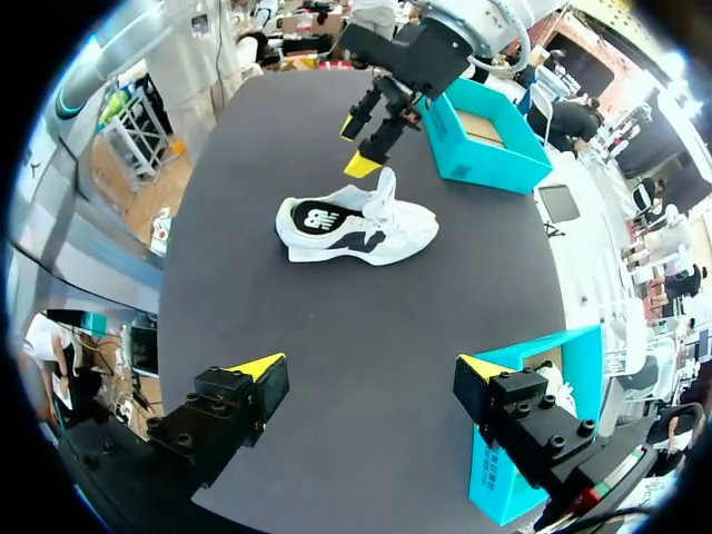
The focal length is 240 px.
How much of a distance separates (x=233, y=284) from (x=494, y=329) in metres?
0.526

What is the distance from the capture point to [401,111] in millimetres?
172

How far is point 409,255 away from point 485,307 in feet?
0.633

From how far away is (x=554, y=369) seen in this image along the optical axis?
0.386 metres

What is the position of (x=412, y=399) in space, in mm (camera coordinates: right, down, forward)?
(71, 225, 371)

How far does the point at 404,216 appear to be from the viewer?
0.387m

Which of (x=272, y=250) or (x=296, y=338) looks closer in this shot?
(x=296, y=338)

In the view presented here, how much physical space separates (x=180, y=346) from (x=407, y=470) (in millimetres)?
499

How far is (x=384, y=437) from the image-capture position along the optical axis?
344 millimetres

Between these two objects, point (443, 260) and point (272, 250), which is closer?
point (272, 250)

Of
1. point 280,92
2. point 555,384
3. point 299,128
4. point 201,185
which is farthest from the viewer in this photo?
point 280,92

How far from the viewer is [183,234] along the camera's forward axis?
39.2cm

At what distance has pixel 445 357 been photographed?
401mm

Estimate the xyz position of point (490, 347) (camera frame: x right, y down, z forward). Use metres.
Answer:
(0.240, 0.151, 0.419)

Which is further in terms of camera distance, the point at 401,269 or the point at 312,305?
the point at 401,269

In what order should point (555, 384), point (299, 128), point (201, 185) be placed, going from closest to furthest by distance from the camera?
point (555, 384) → point (201, 185) → point (299, 128)

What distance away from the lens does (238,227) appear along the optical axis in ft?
1.367

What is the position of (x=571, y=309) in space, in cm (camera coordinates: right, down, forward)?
(167.9, 30.4, 143.1)

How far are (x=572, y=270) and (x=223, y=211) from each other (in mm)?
2417

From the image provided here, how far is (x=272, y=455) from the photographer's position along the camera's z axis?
30.1cm

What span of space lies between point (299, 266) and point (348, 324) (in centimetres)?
13.7

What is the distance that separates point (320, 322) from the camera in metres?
0.391

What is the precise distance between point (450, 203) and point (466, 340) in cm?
30.7
